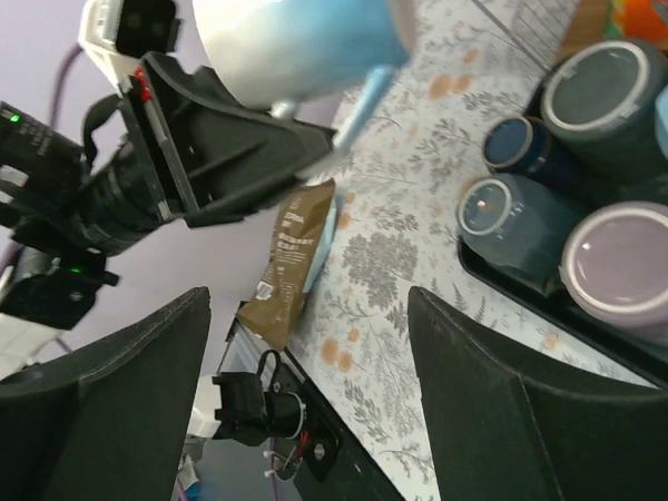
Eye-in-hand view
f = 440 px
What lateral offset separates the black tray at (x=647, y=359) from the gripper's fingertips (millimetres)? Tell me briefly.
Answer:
251mm right, roughly.
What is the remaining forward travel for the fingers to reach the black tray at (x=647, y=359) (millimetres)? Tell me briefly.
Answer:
About 59mm along the axis.
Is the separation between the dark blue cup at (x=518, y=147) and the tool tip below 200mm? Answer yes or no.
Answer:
No
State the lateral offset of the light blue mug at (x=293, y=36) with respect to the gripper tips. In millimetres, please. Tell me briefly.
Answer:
Just about 7mm left.
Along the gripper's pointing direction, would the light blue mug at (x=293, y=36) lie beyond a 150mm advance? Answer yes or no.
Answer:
No
